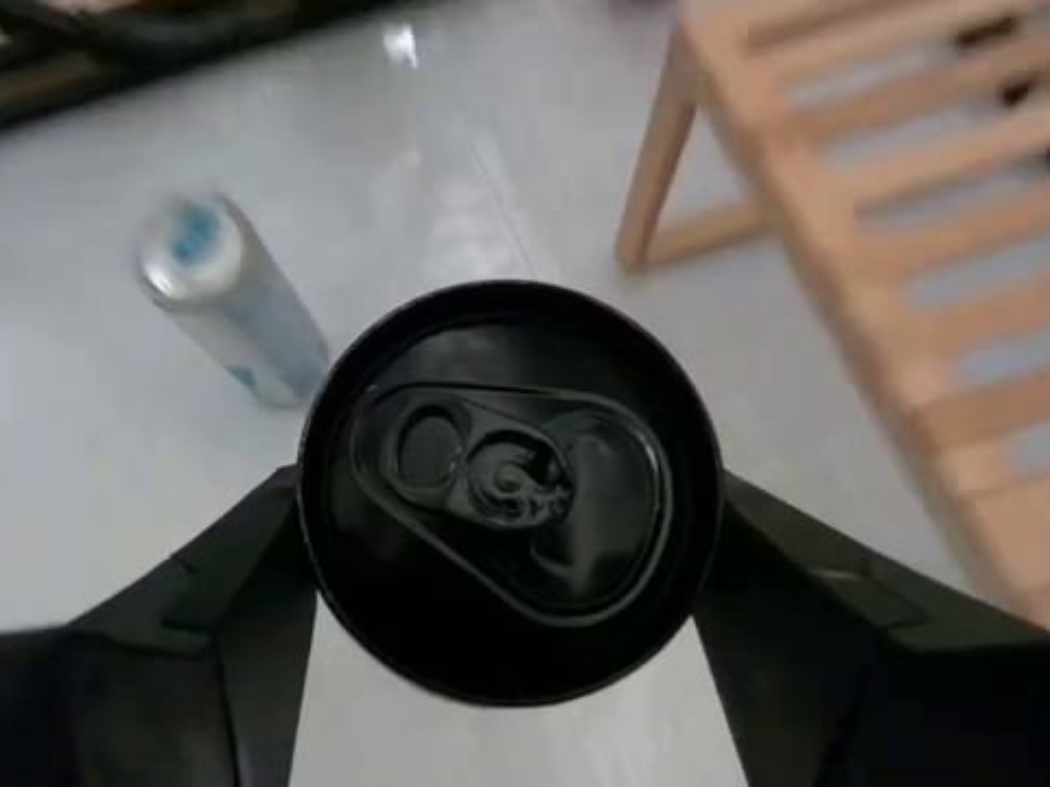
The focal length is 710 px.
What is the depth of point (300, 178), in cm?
46.4
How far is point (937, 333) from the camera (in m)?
0.21
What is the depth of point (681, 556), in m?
0.09
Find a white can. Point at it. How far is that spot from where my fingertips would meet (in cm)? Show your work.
Where the fingertips would meet: pixel (499, 515), depth ~ 10.9 cm
White can: pixel (217, 285), depth ~ 28.5 cm
Forward = object depth - fingertip depth = 28.5 - 10.9 = 17.6 cm
Right of the fingertips ~ -9.6 cm
Down from the fingertips ~ -6.2 cm
Distance = sqrt(forward**2 + right**2 + down**2) = sqrt(17.6**2 + (-9.6)**2 + (-6.2)**2) = 21.0 cm
